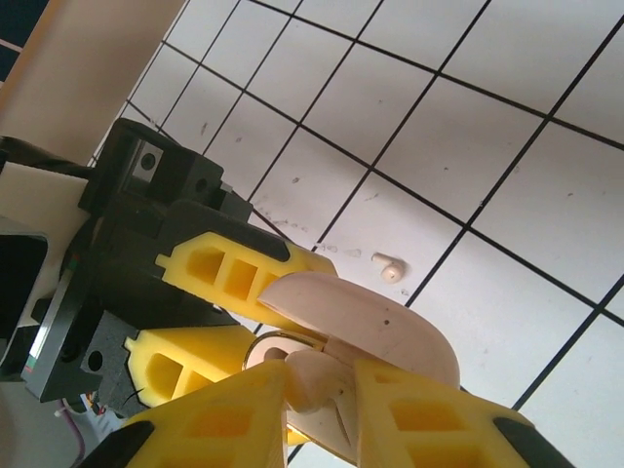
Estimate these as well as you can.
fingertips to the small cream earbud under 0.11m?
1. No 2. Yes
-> 1
